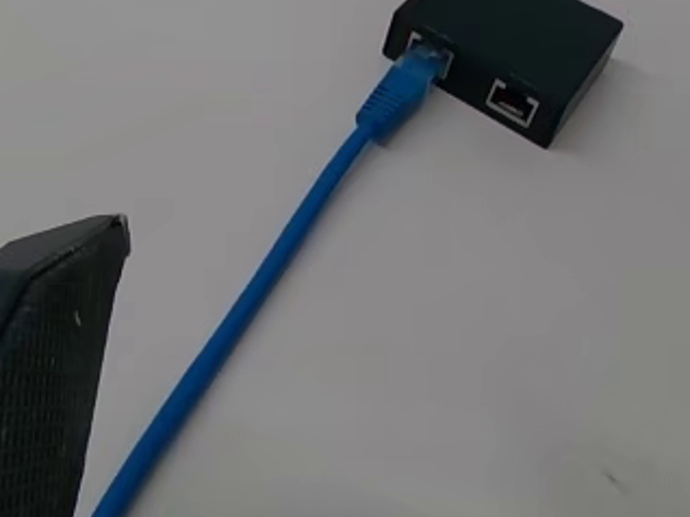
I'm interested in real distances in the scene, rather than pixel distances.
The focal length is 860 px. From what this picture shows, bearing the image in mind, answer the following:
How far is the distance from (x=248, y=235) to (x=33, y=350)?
134 mm

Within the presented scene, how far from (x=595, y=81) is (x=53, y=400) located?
8.34 inches

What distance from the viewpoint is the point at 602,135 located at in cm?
24.2

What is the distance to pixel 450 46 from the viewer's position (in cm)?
22.9

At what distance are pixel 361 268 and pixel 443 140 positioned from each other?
49 millimetres

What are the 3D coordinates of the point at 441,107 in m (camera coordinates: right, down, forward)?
(0.027, -0.043, 0.238)

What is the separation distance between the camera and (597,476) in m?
0.153

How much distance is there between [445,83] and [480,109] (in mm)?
12

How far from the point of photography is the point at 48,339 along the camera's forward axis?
77 millimetres

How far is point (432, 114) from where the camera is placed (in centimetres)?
23.6

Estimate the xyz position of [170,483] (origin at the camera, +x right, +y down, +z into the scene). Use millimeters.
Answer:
(-34, 43, 170)

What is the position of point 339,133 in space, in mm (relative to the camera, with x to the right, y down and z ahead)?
(-1, -34, 229)

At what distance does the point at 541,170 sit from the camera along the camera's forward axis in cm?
23.1

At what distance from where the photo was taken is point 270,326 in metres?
0.193

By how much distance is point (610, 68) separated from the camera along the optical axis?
25.8 cm

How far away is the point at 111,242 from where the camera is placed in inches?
3.87
